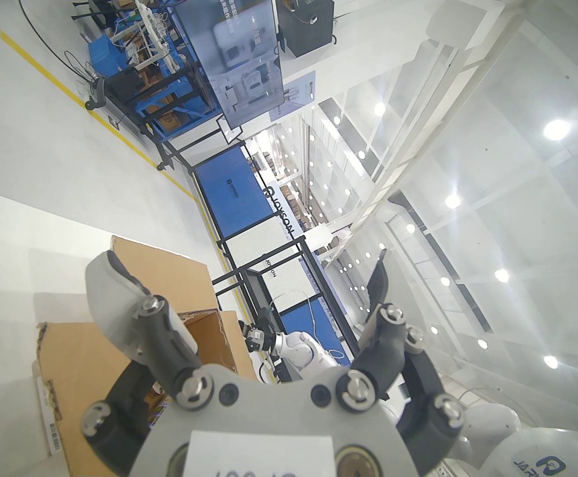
I'm checking: the surface at (307, 132) further than 8 m from the camera? True or false? -> false
Which would the camera see as farther away: the surface at (397, 203) or the surface at (90, 66)? Reply in plain English. -> That's the surface at (397, 203).
Which is closest to the camera between the surface at (204, 121) and the surface at (473, 105)? Reply in plain English. -> The surface at (204, 121) is nearer the lens.
